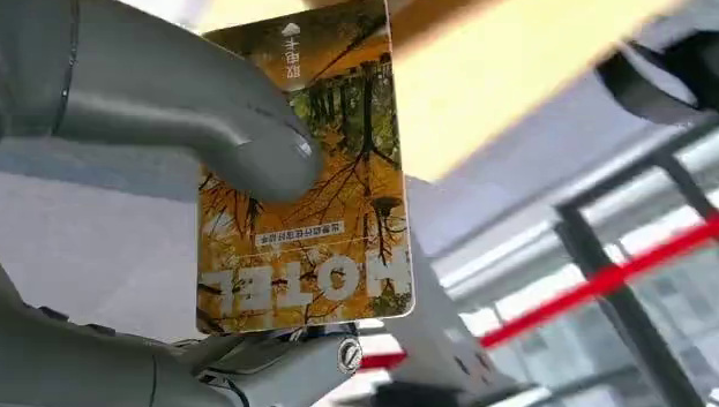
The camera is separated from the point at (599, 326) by eleven feet.
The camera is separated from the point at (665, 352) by nine feet.
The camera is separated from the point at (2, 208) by five feet.
